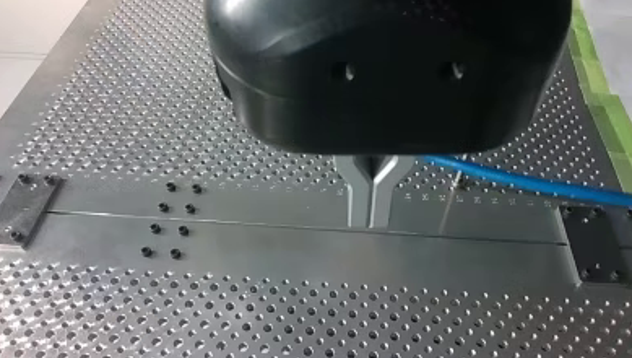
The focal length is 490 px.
**Question:** The spot at [28, 176] — depth, in m? Reply in plain English.
**Answer:** The spot at [28, 176] sits about 0.591 m away.

**Question:** If I'm looking through this camera, how far away is the spot at [397, 266], in m? Reply in plain English.
**Answer:** 0.510 m.

**Question:** How distant is the spot at [142, 109] from the spot at [580, 200], in m? Reply in plain English.
**Answer:** About 0.565 m apart.

